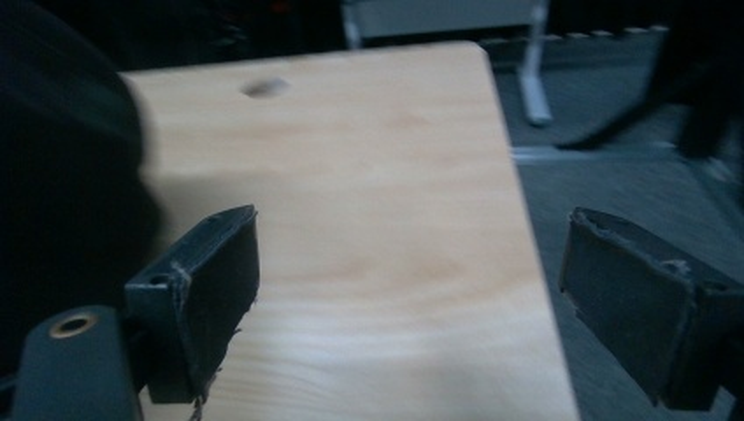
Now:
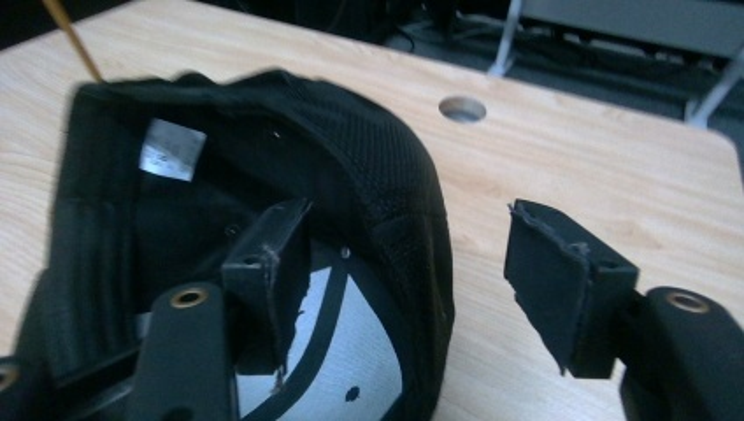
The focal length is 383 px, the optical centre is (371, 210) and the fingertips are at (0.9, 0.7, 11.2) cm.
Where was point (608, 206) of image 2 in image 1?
[387, 110]
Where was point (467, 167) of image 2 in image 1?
[268, 124]
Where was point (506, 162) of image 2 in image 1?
[304, 111]
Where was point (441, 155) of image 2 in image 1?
[244, 124]
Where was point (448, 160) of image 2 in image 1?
[251, 125]
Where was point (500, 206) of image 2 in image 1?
[296, 139]
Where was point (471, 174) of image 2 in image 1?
[271, 128]
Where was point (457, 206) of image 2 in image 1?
[257, 151]
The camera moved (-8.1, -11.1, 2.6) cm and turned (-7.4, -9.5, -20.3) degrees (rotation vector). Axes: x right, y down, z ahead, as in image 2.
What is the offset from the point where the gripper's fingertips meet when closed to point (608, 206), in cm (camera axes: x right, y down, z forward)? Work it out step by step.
In image 1: (387, 110)
Lens distortion: small
Without the rotation = (387, 110) rotated by (7.4, 9.5, 20.3) degrees = (498, 77)
Parallax in y = 77 - 206 = -129 px
Pixels from centre = 77 - 210 = -133 px
Depth = (focal length × move down - pixels from centre × move ahead) / parallax = (383 × (-11.1) - (-133) × 2.6) / (-129) = (-4251.3 - (-345.8)) / (-129) = -3905.5 / (-129) = 30.3 cm
Right of the camera = (x - centre x) × depth / focal length = (608 - 371) × 30.3 / 383 = 18.7 cm
Down from the camera = (y - centre y) × depth / focal length = (206 - 210) × 30.3 / 383 = -0.3 cm
Offset = (right, down, depth) - fingertips = (18.7, -0.3, 30.3) - (0.9, 0.7, 11.2) = (17.8, -1.0, 19.1) cm
Between the fingers? no
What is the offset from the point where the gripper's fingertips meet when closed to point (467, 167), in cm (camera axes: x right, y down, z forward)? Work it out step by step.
In image 1: (268, 124)
Lens distortion: small
Without the rotation = (268, 124) rotated by (7.4, 9.5, 20.3) degrees = (375, 53)
Parallax in y = 53 - 167 = -114 px
Pixels from centre = 53 - 210 = -157 px
Depth = (focal length × move down - pixels from centre × move ahead) / parallax = (383 × (-11.1) - (-157) × 2.6) / (-114) = (-4251.3 - (-408.2)) / (-114) = -3843.1 / (-114) = 33.7 cm
Right of the camera = (x - centre x) × depth / focal length = (467 - 371) × 33.7 / 383 = 8.4 cm
Down from the camera = (y - centre y) × depth / focal length = (167 - 210) × 33.7 / 383 = -3.8 cm
Offset = (right, down, depth) - fingertips = (8.4, -3.8, 33.7) - (0.9, 0.7, 11.2) = (7.5, -4.5, 22.5) cm
Between the fingers? no
